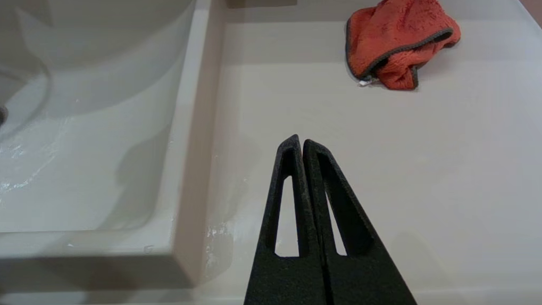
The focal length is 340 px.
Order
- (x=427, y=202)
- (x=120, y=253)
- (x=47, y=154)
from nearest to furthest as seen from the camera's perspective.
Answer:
(x=120, y=253) < (x=427, y=202) < (x=47, y=154)

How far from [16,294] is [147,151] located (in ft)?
0.48

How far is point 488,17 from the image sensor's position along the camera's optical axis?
39.9cm

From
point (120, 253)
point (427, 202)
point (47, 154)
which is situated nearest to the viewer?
point (120, 253)

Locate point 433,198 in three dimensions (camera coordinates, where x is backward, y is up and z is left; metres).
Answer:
(-0.263, -0.036, -0.129)

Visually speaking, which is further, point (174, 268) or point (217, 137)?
point (217, 137)

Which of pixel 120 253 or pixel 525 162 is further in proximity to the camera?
pixel 525 162

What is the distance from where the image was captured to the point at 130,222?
286 millimetres

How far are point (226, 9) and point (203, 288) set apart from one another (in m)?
0.33

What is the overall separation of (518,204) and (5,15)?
578mm

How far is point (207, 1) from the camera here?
338mm

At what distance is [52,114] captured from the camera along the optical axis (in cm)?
42.1

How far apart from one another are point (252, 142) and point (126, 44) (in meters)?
0.24

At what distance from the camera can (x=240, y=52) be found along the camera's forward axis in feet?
1.24

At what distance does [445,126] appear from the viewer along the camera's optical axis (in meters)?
0.30

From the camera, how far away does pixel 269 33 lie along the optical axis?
39.6cm

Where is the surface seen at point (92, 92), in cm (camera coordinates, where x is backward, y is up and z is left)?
(-42.4, 7.3, 21.9)

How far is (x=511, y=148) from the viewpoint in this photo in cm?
28.7

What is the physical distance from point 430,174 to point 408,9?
0.18 metres

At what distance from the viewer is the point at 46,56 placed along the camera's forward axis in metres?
0.45

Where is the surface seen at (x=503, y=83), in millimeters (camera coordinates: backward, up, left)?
(-332, 69, -234)

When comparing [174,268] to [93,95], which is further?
[93,95]
